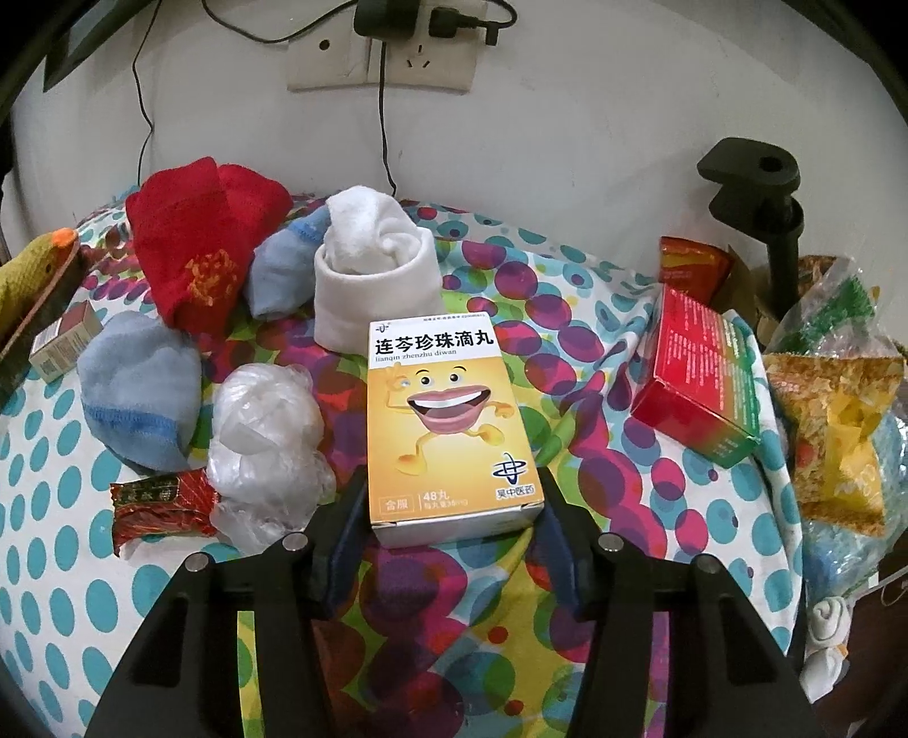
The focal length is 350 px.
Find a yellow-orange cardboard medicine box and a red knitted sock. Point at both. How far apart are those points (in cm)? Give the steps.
Yellow-orange cardboard medicine box: at (452, 423), depth ≈ 10.8 cm
Red knitted sock: at (199, 250), depth ≈ 11.5 cm
Offset across the image ≈ 13.1 cm
Depth offset = 11.5 - 10.8 = 0.7 cm
Straight-line distance = sqrt(offset across the image^2 + depth offset^2) = sqrt(13.1^2 + 0.7^2) = 13.1 cm
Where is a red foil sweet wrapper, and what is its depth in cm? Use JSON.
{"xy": [162, 503], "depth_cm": 8.7}
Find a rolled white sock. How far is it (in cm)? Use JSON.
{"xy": [375, 267], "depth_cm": 12.1}
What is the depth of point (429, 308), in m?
0.15
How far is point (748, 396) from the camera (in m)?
0.14
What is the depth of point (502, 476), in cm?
9.9
